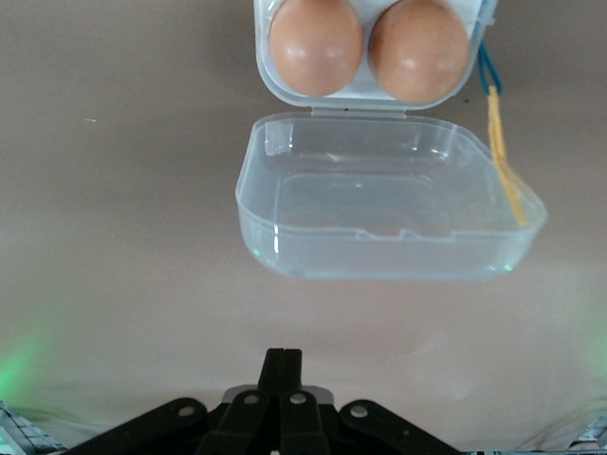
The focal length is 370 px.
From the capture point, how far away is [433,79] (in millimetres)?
150

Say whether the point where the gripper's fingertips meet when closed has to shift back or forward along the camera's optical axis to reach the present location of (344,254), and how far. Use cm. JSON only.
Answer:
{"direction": "forward", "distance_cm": 2.3}

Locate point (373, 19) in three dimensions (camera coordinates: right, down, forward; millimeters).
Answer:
(28, -90, 154)

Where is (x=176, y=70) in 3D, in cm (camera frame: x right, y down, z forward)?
(-7.2, -9.0, 20.4)

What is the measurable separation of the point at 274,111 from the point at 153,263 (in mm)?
172

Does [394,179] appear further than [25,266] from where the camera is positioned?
No

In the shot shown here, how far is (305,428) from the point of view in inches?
3.77

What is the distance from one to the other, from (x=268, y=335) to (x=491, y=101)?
28.6 centimetres

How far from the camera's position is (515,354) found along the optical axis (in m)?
0.413

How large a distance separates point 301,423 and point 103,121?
211 millimetres

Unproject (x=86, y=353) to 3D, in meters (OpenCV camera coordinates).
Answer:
(-0.237, 0.131, 0.394)

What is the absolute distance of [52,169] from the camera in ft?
0.800

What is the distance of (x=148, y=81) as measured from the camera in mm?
208

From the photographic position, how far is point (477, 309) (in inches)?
13.91

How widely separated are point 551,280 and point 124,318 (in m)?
0.399

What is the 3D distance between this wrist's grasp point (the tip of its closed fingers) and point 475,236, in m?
0.121

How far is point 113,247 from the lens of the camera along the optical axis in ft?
0.964

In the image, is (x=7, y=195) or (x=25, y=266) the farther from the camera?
(x=25, y=266)

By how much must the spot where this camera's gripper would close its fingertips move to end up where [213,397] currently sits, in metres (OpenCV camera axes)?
(-0.108, 0.151, 0.305)

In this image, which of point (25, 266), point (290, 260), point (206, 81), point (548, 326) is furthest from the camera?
point (548, 326)

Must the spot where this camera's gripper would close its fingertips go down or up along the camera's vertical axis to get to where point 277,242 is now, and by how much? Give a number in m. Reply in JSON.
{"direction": "up", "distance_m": 0.057}

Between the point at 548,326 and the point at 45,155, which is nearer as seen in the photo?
the point at 45,155

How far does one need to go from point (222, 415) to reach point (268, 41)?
0.144 meters

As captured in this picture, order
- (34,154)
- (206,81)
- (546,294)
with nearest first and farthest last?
(206,81) < (34,154) < (546,294)

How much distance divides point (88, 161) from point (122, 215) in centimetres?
4.7

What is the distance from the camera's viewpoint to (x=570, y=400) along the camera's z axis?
0.502m

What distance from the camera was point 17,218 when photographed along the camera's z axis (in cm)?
27.1
